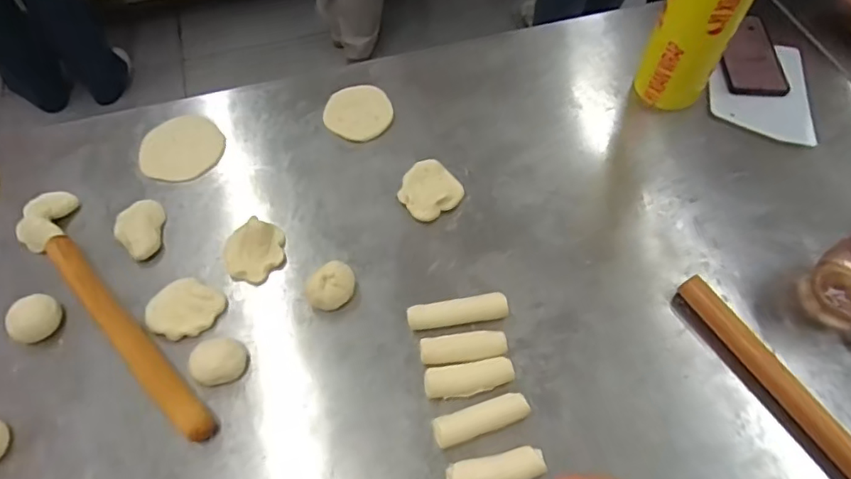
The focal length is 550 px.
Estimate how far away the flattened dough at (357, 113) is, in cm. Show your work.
Endpoints: (322, 113), (393, 113)
Actual size ≈ 9.2 cm
Size in pixels = 393 - 322 = 71 px
Distance from the camera = focal length × actual size / size in pixels = 550 × 9.2 / 71 = 71.3 cm
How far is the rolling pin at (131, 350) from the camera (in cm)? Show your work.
Endpoints: (49, 241), (208, 438)
Actual size ≈ 25.6 cm
Size in pixels = √((208 - 49)² + (438 - 241)²) = 253 px
Distance from the camera = focal length × actual size / size in pixels = 550 × 25.6 / 253 = 55.7 cm
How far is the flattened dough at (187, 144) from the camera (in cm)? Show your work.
Endpoints: (139, 147), (225, 147)
Actual size ≈ 10.9 cm
Size in pixels = 225 - 139 = 86 px
Distance from the camera = focal length × actual size / size in pixels = 550 × 10.9 / 86 = 69.7 cm
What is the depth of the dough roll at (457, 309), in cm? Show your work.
Endpoints: (407, 320), (507, 304)
Actual size ≈ 10.6 cm
Size in pixels = √((507 - 407)² + (320 - 304)²) = 101 px
Distance from the camera = focal length × actual size / size in pixels = 550 × 10.6 / 101 = 57.7 cm
